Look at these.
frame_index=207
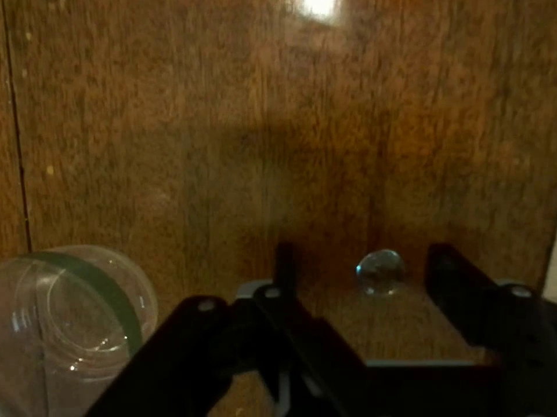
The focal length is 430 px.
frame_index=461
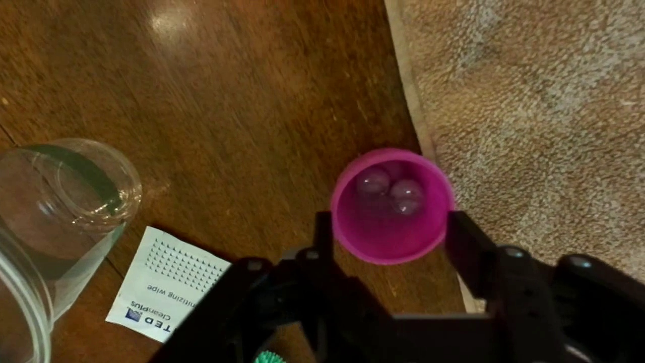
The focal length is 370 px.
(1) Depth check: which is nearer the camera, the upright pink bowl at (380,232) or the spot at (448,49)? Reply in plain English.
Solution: The spot at (448,49) sits closer.
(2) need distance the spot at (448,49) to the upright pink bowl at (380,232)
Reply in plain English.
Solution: Roughly 0.099 m.
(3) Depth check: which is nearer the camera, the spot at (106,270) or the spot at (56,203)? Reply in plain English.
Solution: It's the spot at (56,203).
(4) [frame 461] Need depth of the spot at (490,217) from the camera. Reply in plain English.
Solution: It's 0.212 m away.
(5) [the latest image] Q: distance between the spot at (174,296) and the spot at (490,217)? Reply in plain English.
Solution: approx 0.200 m
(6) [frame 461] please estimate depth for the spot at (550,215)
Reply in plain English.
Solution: It's roughly 0.211 m from the lens.
